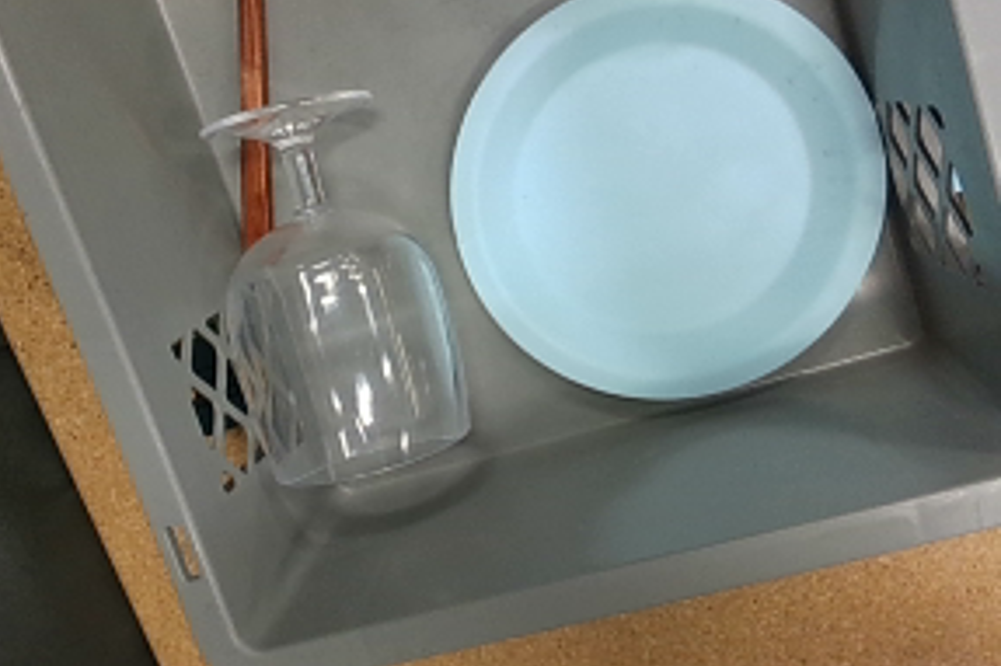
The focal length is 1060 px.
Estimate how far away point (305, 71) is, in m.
0.437
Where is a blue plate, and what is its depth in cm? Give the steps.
Pixel: (671, 172)
Endpoints: (454, 223), (881, 152)
Span in pixels = sqrt((881 - 454)**2 + (223 - 152)**2) = 433 px
Actual span ~ 16.3 cm
Distance from the camera = focal length * actual span / span in pixels = 1060 * 16.3 / 433 = 39.9 cm
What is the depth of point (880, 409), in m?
0.385
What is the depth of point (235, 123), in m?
0.386
